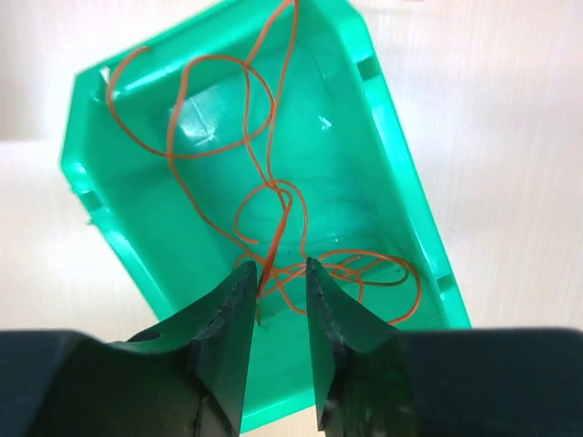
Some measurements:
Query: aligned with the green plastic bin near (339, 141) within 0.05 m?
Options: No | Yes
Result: Yes
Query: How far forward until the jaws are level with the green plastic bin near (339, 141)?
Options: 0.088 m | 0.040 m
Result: 0.088 m
